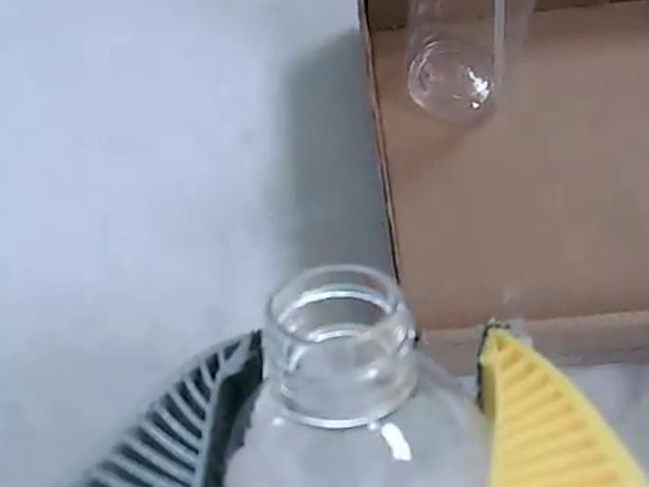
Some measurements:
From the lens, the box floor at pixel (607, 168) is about 25 cm away.
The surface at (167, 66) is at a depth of 28 cm.
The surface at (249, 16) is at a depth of 29 cm.
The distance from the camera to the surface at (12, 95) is 28 cm.
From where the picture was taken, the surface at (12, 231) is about 26 cm away.
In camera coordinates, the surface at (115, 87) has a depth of 28 cm.
